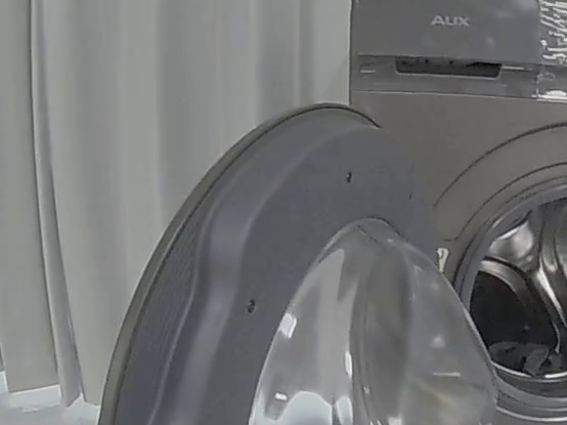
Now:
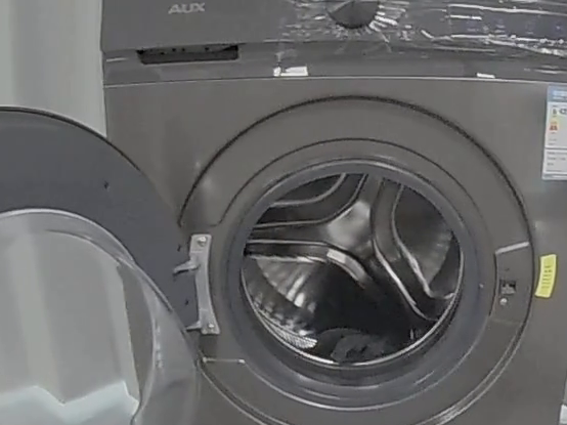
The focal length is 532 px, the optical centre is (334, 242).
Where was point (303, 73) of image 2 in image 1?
[560, 96]
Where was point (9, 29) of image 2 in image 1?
[155, 22]
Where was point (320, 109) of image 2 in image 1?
out of view
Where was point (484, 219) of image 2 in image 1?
out of view
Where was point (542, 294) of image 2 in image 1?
out of view
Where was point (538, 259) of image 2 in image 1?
out of view
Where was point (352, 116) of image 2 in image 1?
out of view
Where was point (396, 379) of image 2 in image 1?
out of view
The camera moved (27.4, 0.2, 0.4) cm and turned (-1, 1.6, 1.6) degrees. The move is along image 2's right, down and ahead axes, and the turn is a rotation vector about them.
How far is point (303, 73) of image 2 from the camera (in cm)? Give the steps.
Same point in image 1: (560, 96)
Lens distortion: too large to triangulate
Depth by eye ≈ 58.1 cm
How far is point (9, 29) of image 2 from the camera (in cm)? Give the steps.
Same point in image 1: (155, 22)
Lens distortion: too large to triangulate
Depth by eye ≈ 92.9 cm
